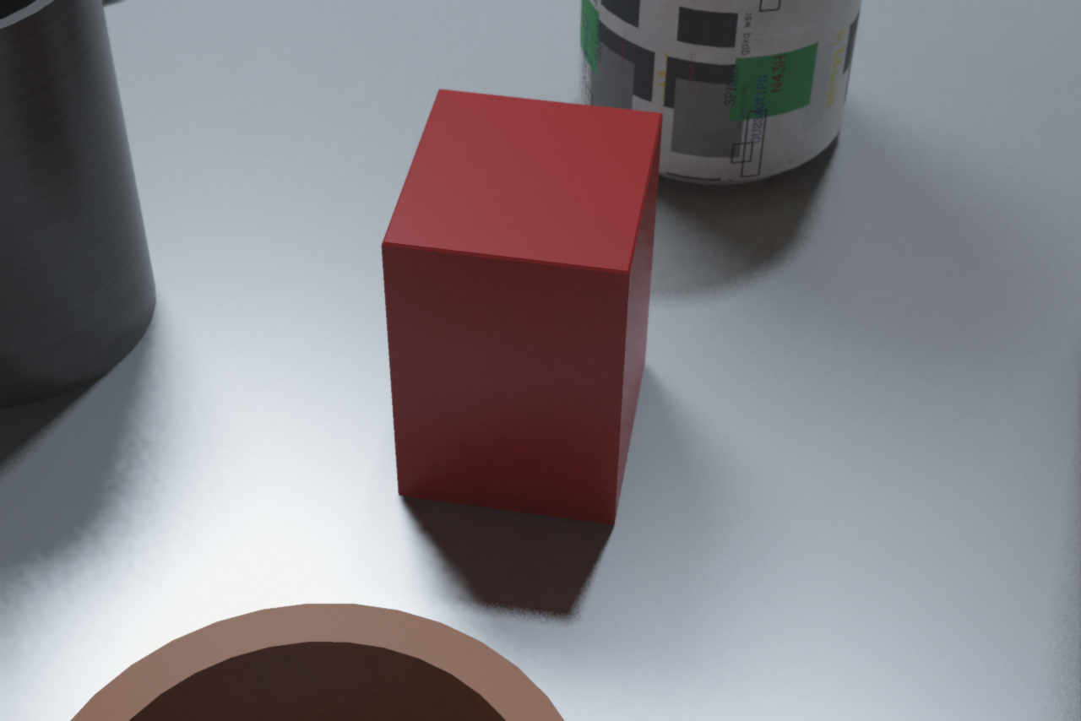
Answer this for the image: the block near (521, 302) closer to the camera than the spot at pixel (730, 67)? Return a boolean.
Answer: true
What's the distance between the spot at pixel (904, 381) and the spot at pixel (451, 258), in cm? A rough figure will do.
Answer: Around 13 centimetres, point to point.
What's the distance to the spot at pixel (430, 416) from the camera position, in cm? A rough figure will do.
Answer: Looks like 37 centimetres.
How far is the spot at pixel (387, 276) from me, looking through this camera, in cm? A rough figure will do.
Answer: Somewhere near 35 centimetres.
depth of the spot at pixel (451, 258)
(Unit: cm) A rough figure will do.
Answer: 34 centimetres, roughly.
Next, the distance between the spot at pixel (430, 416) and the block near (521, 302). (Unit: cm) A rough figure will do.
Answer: Estimated: 4 centimetres.
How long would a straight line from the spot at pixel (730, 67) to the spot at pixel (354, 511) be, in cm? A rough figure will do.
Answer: 15 centimetres or so.
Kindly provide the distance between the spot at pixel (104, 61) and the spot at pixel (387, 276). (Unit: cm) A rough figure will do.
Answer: Somewhere around 9 centimetres.
